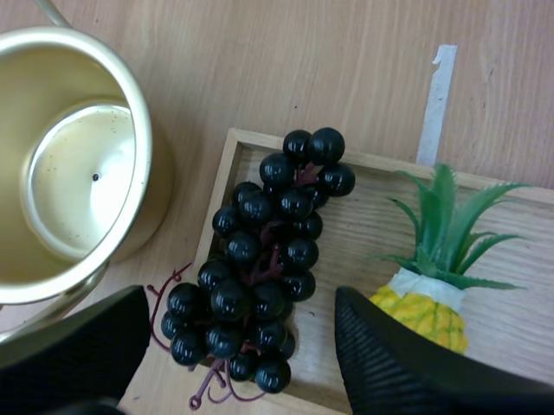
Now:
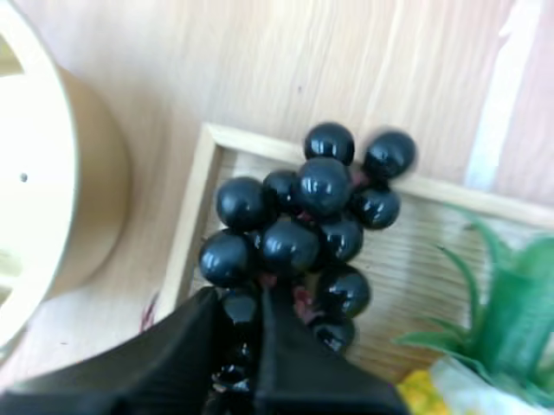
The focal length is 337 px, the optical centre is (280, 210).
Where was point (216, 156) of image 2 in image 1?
[238, 152]
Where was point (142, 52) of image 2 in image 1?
[184, 86]
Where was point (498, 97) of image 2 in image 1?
[434, 105]
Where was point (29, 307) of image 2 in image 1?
[117, 238]
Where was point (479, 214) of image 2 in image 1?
[422, 180]
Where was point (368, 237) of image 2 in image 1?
[347, 204]
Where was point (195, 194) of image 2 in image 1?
[222, 177]
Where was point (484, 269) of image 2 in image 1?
hidden
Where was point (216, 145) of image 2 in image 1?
[238, 143]
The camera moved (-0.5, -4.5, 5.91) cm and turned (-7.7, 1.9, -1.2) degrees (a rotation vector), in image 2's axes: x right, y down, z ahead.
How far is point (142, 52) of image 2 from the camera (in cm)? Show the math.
In image 1: (184, 86)
Lens distortion: small
With the camera's turn undone = (184, 86) rotated by (7.7, -1.9, 1.2) degrees = (169, 28)
Disparity in x = 169 − 142 = 27 px
Pixels from centre = 169 − 280 = -111 px
Depth = (focal length × move right − pixels from centre × move ahead) / disparity = (337 × (-0.5) − (-111) × 5.91) / 27 = (-168.5 − (-656.01)) / 27 = 487.51 / 27 = 18.1 cm
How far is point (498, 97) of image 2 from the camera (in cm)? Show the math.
In image 1: (434, 105)
Lens distortion: small
With the camera's turn undone = (434, 105) rotated by (7.7, -1.9, 1.2) degrees = (431, 58)
Disparity in x = 431 − 498 = -67 px
Pixels from centre = 431 − 280 = 151 px
Depth = (focal length × move right − pixels from centre × move ahead) / disparity = (337 × (-0.5) − 151 × 5.91) / (-67) = (-168.5 − 892.41) / (-67) = -1060.91 / (-67) = 15.8 cm
